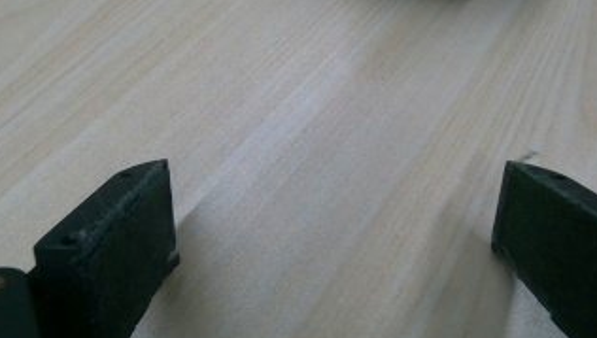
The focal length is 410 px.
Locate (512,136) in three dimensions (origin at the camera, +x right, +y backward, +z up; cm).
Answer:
(6.2, -11.8, 0.9)

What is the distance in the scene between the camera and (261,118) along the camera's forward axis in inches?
4.77

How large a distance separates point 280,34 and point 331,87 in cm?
2.7

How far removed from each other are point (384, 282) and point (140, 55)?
0.333 feet

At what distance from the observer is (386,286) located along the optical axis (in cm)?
10.0

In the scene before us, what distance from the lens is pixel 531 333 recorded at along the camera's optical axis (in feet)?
0.312

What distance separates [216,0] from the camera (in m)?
0.143

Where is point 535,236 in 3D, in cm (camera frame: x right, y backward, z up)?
(4.6, -7.9, -1.3)

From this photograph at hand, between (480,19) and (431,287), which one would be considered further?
(480,19)

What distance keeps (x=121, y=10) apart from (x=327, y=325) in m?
0.123

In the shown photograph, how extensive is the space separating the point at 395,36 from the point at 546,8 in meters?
0.057

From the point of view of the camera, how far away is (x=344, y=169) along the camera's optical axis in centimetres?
11.4

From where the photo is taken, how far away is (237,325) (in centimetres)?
9.6

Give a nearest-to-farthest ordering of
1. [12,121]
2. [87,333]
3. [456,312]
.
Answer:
[87,333] < [456,312] < [12,121]

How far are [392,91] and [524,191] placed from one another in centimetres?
5.5

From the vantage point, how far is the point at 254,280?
0.100 m

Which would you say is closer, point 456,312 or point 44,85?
point 456,312

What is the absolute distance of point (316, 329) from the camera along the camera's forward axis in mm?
95

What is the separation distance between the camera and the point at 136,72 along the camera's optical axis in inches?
5.06

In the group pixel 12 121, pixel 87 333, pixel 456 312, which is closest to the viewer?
pixel 87 333

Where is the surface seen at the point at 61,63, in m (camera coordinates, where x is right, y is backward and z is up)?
(-0.076, -0.130, 0.034)

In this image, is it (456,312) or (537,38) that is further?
(537,38)

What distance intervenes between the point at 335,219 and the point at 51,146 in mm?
83
